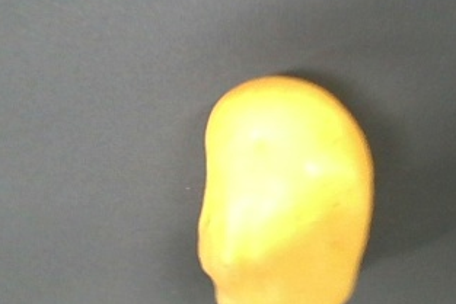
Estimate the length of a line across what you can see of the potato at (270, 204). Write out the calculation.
Real size ≈ 5.8 cm
Opposite edges: (202, 199), (372, 212)
Size in pixels = sqrt((372 - 202)^2 + (212 - 199)^2) = 170 px
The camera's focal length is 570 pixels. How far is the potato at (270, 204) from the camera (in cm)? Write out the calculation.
Distance from the camera = focal length * real size / size in pixels = 570 * 5.8 / 170 = 19.4 cm
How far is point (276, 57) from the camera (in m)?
0.207
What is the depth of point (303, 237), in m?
0.184
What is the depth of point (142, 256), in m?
0.235
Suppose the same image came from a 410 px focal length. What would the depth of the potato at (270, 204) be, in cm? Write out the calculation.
Distance from the camera = focal length * real size / size in pixels = 410 * 5.8 / 170 = 14.0 cm
